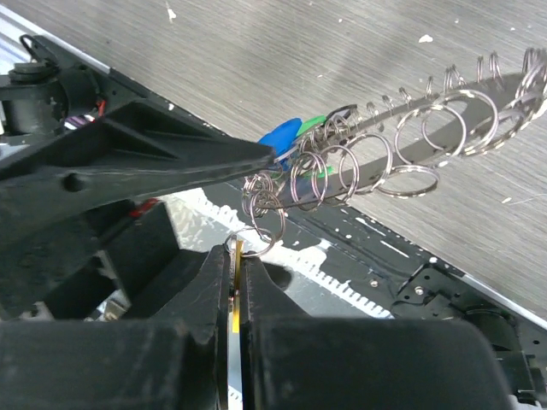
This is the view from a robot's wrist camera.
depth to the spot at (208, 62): 439 millimetres
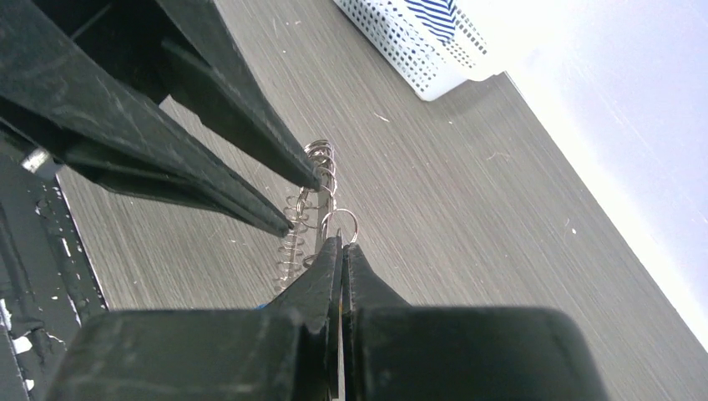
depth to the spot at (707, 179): 524 millimetres
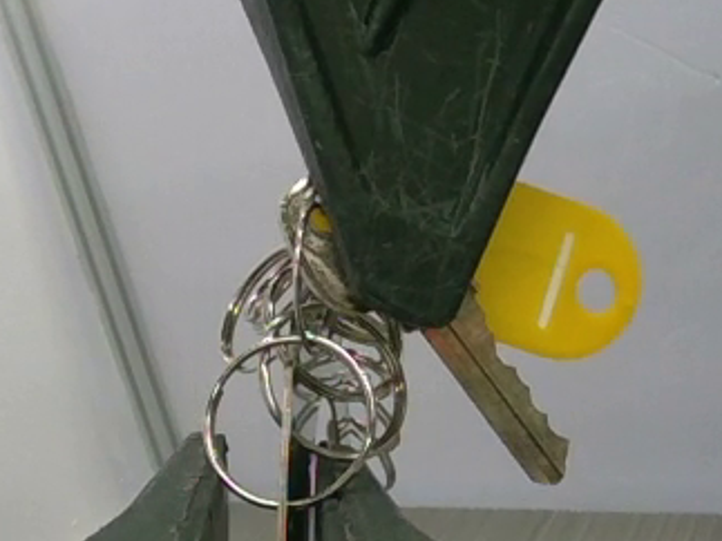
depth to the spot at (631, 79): 683 millimetres
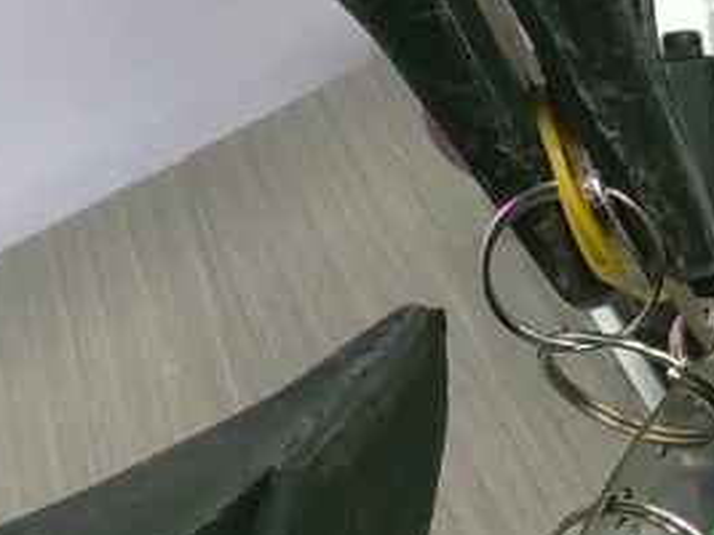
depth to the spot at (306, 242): 597 millimetres
